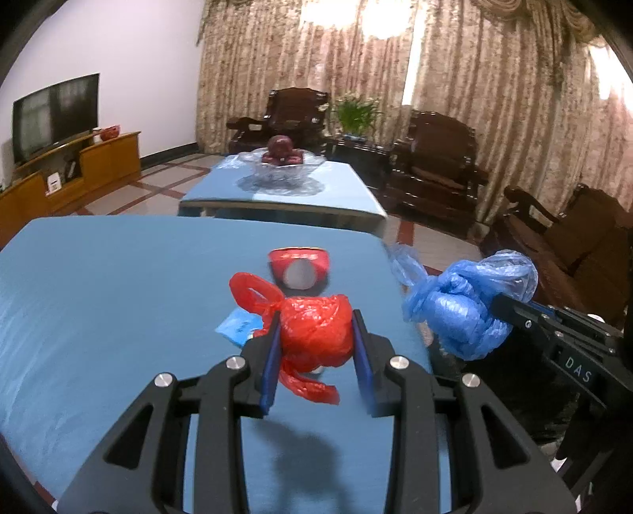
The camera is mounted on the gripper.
I wonder if point 492,205 is further away from the camera than point 480,269.
Yep.

How far from point 480,269 is point 158,307, in cm?
37.5 centimetres.

please estimate depth for point 273,74
(Unit: cm)
241.1 centimetres.

So how far away from us is point 230,340 in this picture, in cm?
26.7 centimetres.

